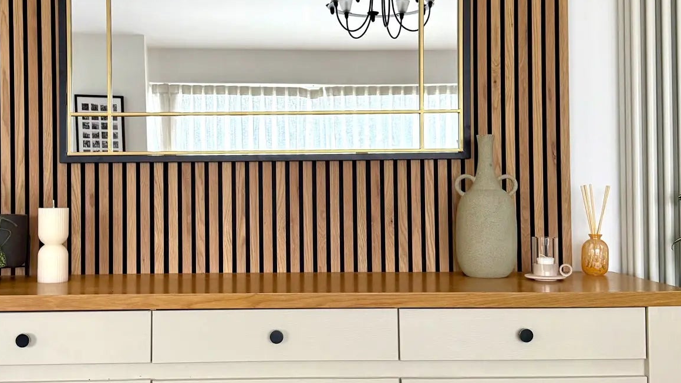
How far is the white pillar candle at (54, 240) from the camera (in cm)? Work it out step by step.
Edges: (53, 207), (52, 283)
Physical size ≈ 21.4 cm
Apparent size = √((53 - 52)² + (283 - 207)²) = 76 px
Focal length ≈ 750 px
Distance = focal length × physical size / apparent size = 750 × 21.4 / 76 = 211.2 cm
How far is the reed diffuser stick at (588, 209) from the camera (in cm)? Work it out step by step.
Edges: (585, 184), (593, 234)
Physical size ≈ 15.2 cm
Apparent size = √((593 - 585)² + (234 - 184)²) = 51 px
Distance = focal length × physical size / apparent size = 750 × 15.2 / 51 = 223.5 cm
